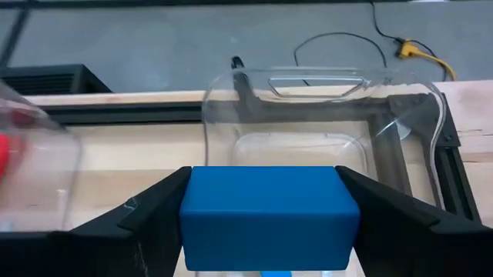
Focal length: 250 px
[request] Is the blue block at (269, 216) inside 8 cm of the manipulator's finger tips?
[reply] yes
